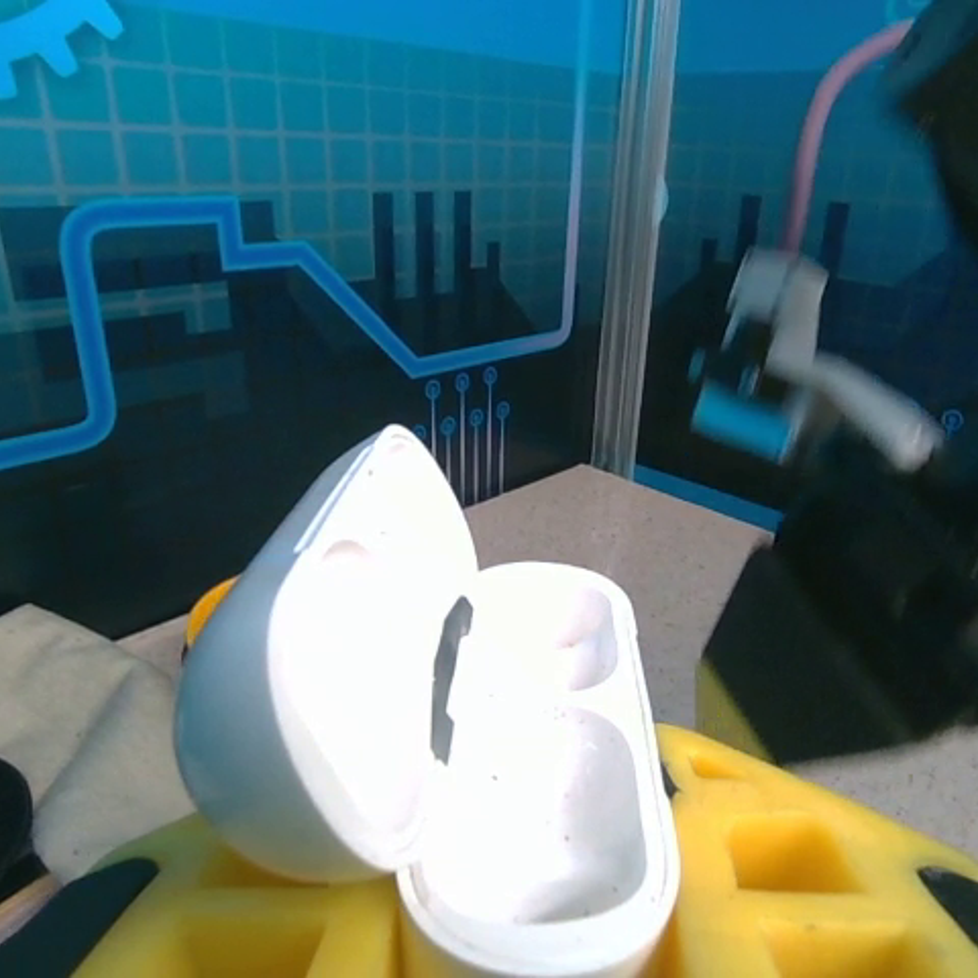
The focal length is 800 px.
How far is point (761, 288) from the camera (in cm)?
22.4
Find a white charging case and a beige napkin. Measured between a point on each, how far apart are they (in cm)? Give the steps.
White charging case: at (524, 836), depth ~ 6.5 cm
Beige napkin: at (35, 691), depth ~ 45.0 cm
Difference across the image ~ 29.2 cm
Depth difference = 45.0 - 6.5 = 38.5 cm
Distance = sqrt(difference across the image**2 + depth difference**2) = sqrt(29.2**2 + 38.5**2) = 48.3 cm
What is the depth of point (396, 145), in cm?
62.2
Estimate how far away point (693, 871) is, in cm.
6.1
